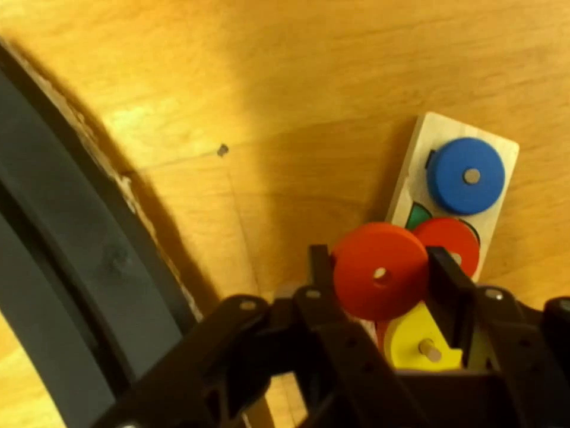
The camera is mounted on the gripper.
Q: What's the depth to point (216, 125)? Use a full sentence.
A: The range from the camera to point (216, 125) is 219 millimetres.
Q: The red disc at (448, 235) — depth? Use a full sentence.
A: The red disc at (448, 235) has a depth from the camera of 206 millimetres.
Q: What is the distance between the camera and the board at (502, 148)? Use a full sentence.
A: By my estimate, the board at (502, 148) is 216 millimetres from the camera.
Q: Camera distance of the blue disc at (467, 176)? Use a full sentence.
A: The picture puts the blue disc at (467, 176) at a depth of 204 millimetres.
